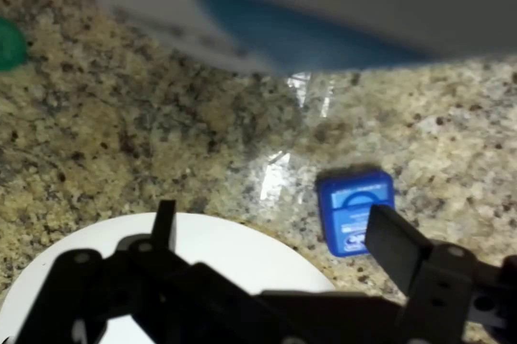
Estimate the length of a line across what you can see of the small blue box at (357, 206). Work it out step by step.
True span ≈ 4.9 cm
Edge pixels: (353, 175), (364, 253)
Span in the image = sqrt((364 - 353)^2 + (253 - 175)^2) = 79 px
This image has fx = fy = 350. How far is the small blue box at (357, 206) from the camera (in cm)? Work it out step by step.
Depth = focal length * true span / span in the image = 350 * 4.9 / 79 = 21.7 cm
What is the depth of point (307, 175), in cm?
21.9
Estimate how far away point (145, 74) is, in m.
0.209
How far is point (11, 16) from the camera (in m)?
0.207
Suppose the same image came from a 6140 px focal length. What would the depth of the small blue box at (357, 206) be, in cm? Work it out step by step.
Depth = focal length * true span / span in the image = 6140 * 4.9 / 79 = 380.8 cm
